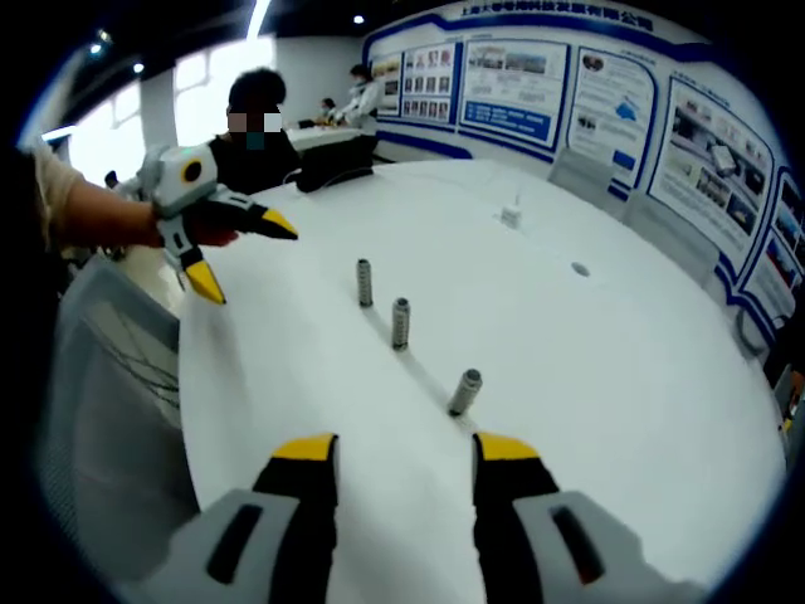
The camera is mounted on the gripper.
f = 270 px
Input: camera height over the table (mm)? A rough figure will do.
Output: 207 mm
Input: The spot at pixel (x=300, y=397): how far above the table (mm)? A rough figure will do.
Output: 0 mm
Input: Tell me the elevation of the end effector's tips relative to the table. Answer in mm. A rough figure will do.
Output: 76 mm
